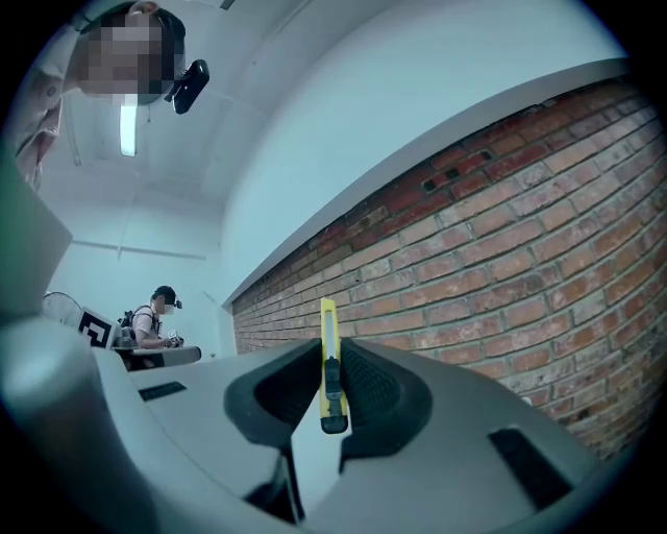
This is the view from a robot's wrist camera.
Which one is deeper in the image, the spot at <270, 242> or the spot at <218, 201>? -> the spot at <218, 201>
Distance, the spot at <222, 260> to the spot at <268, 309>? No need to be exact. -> 1252 mm
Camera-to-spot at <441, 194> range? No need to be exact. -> 370 mm
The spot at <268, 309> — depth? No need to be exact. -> 1018 mm
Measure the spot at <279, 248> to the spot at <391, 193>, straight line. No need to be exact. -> 529 mm
